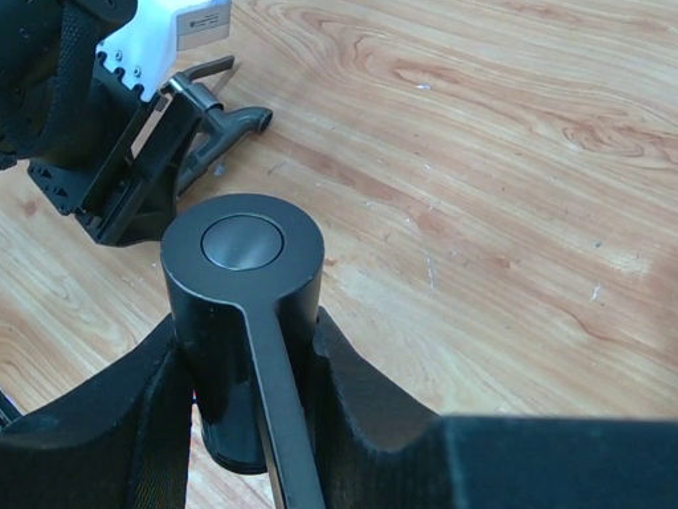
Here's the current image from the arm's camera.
[request] Give an estimate of the distance between point 649,272 and point 344,296. [centimetres] Leave out the unit.
[reply] 16.9
[request] Who's farther from the camera here, point 469,362 or point 190,333?
[reply] point 469,362
[request] Next: point 344,296 or point 242,158, which is closer to the camera?
[reply] point 344,296
